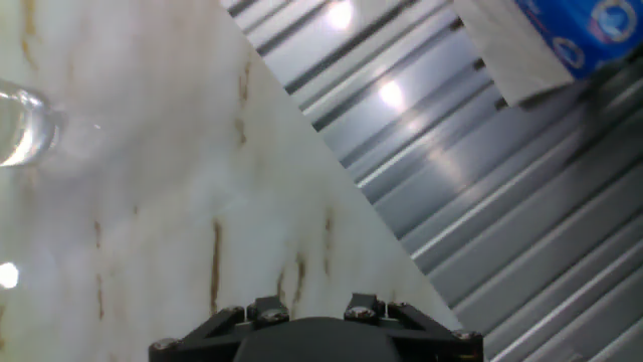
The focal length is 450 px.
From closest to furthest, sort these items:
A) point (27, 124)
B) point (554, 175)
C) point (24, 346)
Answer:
point (27, 124)
point (24, 346)
point (554, 175)

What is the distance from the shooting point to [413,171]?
1.331 ft

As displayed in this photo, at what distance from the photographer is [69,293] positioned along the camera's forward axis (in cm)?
37.6

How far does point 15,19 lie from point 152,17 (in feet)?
0.357

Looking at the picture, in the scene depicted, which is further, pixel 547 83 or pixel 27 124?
pixel 547 83

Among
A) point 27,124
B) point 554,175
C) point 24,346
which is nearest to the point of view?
point 27,124

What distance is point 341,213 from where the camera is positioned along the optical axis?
397 mm

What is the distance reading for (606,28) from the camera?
0.308m

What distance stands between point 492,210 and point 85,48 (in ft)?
1.235

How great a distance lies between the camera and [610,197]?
42.3cm

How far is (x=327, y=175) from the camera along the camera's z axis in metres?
0.395

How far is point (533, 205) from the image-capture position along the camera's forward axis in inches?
16.40

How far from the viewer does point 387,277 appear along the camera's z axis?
0.402 meters

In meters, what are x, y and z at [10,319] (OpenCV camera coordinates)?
(-0.257, 0.116, 0.372)

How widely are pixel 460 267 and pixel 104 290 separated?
0.307 m

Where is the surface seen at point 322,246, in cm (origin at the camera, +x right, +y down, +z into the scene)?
(-0.2, 6.1, 39.6)

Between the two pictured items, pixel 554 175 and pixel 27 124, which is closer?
pixel 27 124

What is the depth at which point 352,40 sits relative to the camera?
15.73 inches

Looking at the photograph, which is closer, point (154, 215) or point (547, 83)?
point (154, 215)

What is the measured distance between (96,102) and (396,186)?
0.863 feet

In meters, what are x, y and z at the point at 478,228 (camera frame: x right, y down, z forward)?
(0.140, 0.047, 0.412)

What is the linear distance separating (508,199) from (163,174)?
30.6 cm

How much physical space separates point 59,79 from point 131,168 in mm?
91
